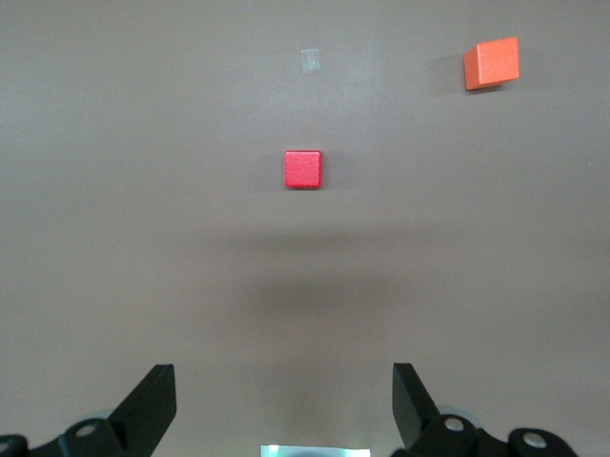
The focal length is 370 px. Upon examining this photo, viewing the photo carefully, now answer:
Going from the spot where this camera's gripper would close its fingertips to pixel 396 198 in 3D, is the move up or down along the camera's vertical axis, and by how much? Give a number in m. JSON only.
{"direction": "up", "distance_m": 0.113}

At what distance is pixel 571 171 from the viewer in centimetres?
52.4

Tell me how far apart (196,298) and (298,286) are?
16.7 centimetres

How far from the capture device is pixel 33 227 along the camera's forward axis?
1.914 ft

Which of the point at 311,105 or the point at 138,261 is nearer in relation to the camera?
the point at 311,105

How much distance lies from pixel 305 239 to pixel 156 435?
44.2 centimetres

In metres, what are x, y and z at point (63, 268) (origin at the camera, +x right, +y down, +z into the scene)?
(-0.399, 0.058, 0.597)

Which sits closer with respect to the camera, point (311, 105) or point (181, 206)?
point (311, 105)

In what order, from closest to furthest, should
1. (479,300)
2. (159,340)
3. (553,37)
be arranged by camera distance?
1. (553,37)
2. (479,300)
3. (159,340)

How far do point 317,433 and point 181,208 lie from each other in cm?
44.9

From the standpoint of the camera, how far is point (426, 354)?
0.598 meters

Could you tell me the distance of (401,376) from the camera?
13.8 centimetres

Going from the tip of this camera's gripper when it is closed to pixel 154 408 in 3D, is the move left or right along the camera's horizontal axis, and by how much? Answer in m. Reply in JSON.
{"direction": "left", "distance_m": 0.044}

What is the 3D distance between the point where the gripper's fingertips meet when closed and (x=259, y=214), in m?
0.411

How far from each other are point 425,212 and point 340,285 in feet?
0.555

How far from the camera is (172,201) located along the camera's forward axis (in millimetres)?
563

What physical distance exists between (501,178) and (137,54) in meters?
0.549

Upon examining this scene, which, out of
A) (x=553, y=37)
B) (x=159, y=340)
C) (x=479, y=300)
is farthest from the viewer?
(x=159, y=340)

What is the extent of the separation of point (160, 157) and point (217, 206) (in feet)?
0.362

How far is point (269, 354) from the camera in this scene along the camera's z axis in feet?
2.009

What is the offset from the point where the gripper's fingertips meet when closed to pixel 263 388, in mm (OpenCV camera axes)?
(-65, 205, 463)

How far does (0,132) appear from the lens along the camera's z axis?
0.553 meters

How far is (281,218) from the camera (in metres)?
0.561

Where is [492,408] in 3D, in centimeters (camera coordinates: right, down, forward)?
(30.9, 29.6, 61.4)

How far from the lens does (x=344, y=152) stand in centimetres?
53.5

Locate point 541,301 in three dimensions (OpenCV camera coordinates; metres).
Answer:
(0.363, 0.107, 0.568)

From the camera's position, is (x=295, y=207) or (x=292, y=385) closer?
(x=295, y=207)
